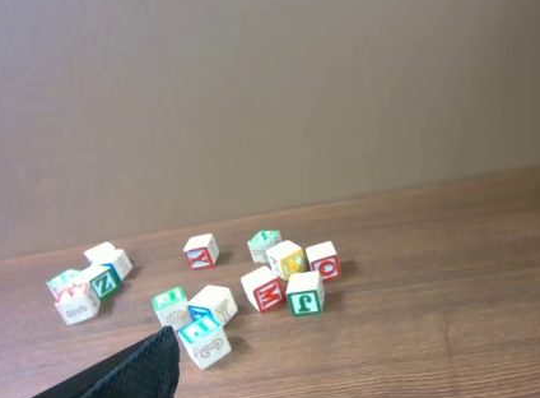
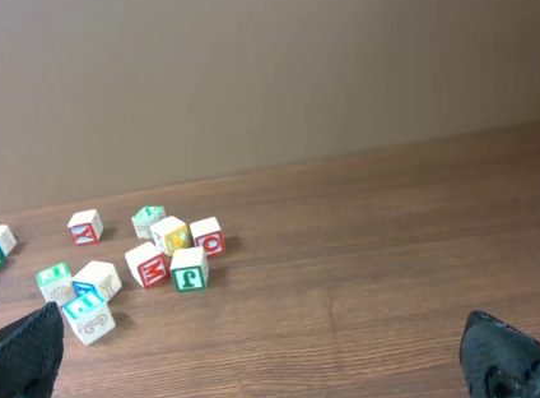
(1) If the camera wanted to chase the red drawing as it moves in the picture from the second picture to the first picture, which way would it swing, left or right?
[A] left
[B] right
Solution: [B]
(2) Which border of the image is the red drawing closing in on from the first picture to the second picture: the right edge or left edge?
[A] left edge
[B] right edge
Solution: [A]
